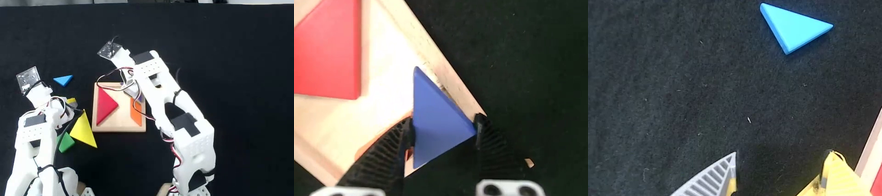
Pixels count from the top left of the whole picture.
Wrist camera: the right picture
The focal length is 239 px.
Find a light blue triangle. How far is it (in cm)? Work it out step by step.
Location: (796, 31)
Endpoints: (784, 53), (797, 13)
Size in the image = √((797 - 784)² + (53 - 13)²) = 42 px
Physical size ≈ 2.5 cm
Depth = focal length · physical size / size in the image = 239 · 2.5 / 42 = 14.2 cm
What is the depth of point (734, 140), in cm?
14.7
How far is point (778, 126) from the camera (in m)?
0.151
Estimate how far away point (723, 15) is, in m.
0.150
